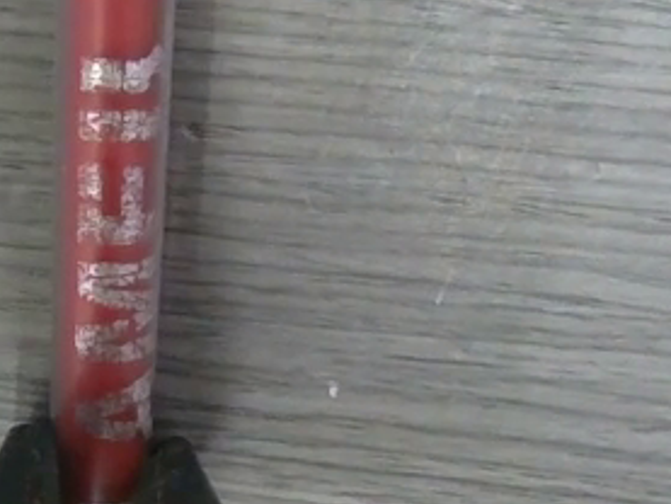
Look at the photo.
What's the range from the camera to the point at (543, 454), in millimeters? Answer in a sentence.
Along the camera's viewing axis, the point at (543, 454) is 154 mm out.
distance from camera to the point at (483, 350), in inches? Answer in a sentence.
From the lens, the point at (483, 350) is about 5.7 in away.
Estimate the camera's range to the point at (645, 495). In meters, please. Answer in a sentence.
Along the camera's viewing axis, the point at (645, 495) is 0.158 m out.
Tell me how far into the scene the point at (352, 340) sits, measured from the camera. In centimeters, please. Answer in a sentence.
Relative to the camera, the point at (352, 340) sits at a depth of 14.2 cm.
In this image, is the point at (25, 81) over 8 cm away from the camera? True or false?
true
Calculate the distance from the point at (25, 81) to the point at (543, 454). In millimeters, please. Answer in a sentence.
As the crow flies, the point at (25, 81) to the point at (543, 454) is 87 mm.
